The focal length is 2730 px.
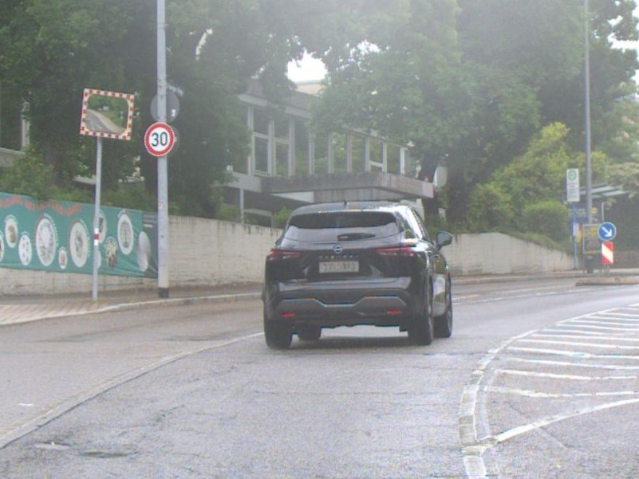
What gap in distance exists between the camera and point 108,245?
183ft

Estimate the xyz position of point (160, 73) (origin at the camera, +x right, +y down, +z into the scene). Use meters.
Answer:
(-3.30, -3.43, 56.69)

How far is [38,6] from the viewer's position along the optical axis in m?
57.3

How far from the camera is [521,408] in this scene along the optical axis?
20865 mm

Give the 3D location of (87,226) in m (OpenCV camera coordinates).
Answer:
(-4.68, -0.26, 55.03)

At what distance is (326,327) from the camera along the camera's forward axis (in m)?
29.2

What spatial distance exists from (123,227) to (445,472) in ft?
133

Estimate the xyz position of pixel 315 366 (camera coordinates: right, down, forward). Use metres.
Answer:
(-0.04, 1.24, 27.07)

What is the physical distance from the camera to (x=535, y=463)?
1689cm

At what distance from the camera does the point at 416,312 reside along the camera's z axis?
28898mm

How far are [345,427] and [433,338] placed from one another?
940cm

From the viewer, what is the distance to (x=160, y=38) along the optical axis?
55462mm

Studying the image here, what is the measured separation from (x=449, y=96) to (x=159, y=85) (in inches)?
898

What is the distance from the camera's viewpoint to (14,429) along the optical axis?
19415mm

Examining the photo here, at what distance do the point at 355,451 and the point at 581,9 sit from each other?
62515 millimetres

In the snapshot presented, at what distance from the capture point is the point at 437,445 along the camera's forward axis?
59.9 ft

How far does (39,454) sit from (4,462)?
2.44ft
